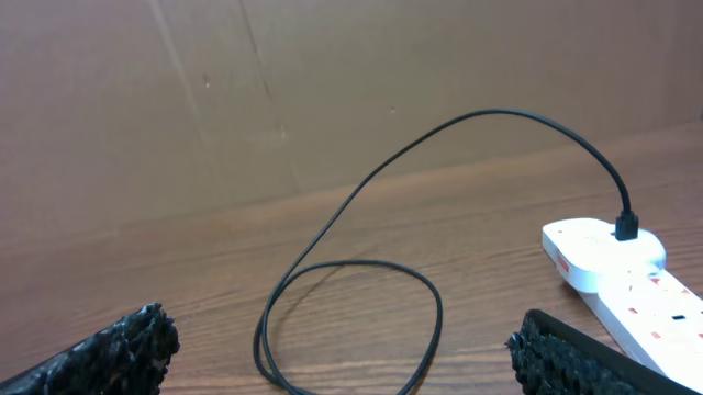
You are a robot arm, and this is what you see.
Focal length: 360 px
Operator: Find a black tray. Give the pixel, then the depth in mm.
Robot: No black tray in this image.
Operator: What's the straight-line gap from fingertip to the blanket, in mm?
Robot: Can't see any blanket.
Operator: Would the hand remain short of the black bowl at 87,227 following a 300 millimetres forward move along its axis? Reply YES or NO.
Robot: Not visible.
